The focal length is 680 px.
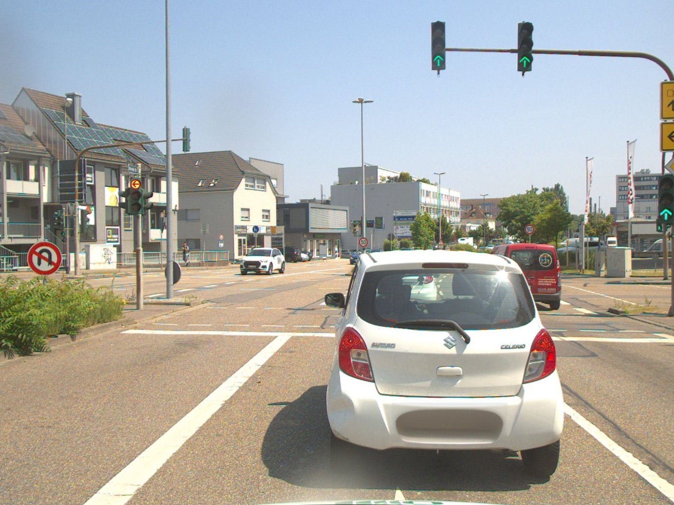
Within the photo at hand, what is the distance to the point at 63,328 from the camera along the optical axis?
1137 cm

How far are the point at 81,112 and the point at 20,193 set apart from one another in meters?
10.1

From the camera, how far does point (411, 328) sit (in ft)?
14.4

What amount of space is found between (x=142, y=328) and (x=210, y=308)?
181 inches

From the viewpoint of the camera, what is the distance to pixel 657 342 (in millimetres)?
11701

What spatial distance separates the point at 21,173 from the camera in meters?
49.7

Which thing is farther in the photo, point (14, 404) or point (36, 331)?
point (36, 331)

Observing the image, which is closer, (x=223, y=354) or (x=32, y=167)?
(x=223, y=354)

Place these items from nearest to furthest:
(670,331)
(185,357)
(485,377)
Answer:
1. (485,377)
2. (185,357)
3. (670,331)

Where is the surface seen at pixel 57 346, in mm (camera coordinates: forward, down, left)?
(10822, 1410, 4391)

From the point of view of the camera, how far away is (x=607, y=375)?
28.0 ft

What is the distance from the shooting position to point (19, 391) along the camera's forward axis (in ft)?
24.6

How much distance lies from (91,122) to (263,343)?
49690 millimetres

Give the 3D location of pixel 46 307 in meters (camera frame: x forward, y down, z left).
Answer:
(11.01, 0.84, 4.65)

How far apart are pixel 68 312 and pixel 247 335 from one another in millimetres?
3067

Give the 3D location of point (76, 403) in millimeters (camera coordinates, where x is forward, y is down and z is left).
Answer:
(6854, 1440, 2601)

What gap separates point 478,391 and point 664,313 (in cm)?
1498

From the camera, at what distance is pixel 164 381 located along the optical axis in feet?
26.7

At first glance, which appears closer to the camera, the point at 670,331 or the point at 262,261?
the point at 670,331

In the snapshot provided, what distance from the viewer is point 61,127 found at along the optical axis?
5198 centimetres

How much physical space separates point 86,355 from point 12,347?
3.24 ft

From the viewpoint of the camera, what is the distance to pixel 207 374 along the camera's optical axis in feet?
28.2

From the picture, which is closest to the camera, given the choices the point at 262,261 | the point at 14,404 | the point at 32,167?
the point at 14,404
